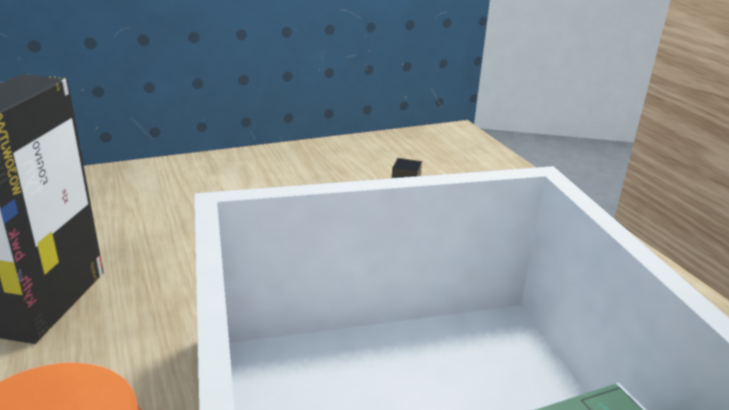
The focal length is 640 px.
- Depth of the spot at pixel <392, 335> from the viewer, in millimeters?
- Roughly 479 millimeters
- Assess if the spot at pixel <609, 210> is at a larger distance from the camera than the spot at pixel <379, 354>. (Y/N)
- Y
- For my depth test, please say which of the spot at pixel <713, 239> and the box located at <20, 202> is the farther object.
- The spot at pixel <713, 239>
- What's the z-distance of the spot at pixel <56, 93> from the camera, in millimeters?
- Roughly 447 millimeters
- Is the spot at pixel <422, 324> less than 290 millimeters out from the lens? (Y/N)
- N
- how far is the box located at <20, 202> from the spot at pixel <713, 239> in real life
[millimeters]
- Roughly 907 millimeters
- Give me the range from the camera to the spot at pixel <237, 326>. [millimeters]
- Roughly 460 millimeters
